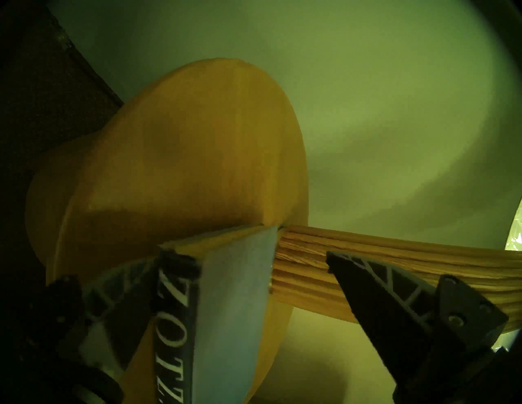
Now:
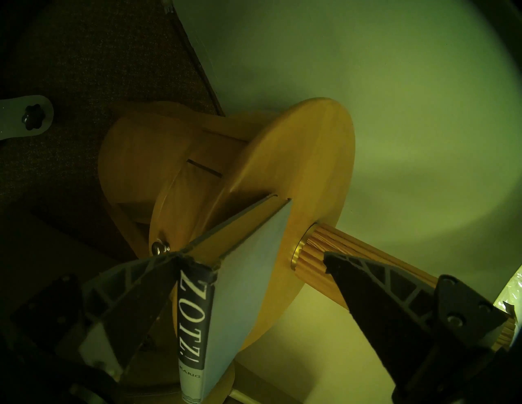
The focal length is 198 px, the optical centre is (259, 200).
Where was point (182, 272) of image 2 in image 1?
on the gripper
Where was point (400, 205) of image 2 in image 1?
[369, 173]
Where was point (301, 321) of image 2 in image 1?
[311, 324]
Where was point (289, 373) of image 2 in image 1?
[317, 381]
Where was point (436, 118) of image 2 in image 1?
[379, 62]
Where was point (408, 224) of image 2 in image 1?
[384, 190]
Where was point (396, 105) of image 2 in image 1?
[330, 62]
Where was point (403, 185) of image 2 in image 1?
[366, 151]
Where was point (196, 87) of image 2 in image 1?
[115, 116]
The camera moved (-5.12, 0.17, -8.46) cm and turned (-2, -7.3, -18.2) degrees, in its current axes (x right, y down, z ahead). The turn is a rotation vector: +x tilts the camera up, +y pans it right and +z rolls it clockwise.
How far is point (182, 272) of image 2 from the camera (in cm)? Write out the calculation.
In image 1: it moves with the camera, so can't triangulate
Estimated depth ≈ 8.7 cm
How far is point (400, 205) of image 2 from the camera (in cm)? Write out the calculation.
In image 1: (369, 173)
Lens distortion: too large to triangulate
Estimated depth ≈ 61.3 cm
